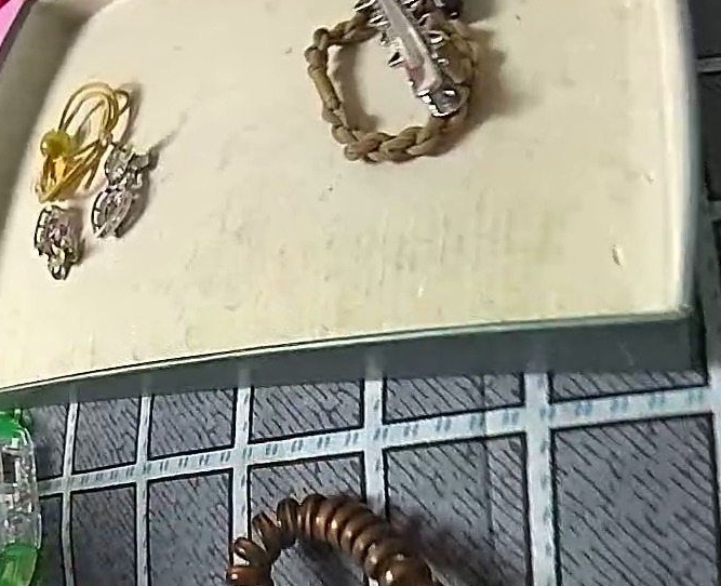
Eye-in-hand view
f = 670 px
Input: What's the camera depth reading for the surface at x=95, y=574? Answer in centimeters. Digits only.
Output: 19
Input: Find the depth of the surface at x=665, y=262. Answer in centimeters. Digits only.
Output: 13
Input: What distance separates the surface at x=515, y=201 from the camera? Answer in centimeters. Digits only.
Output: 15
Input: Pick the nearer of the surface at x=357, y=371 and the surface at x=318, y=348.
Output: surface at x=318, y=348
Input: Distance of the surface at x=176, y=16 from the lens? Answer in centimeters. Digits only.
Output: 26
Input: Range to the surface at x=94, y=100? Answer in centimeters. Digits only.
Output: 27
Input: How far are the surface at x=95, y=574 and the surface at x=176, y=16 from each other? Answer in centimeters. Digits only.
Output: 22
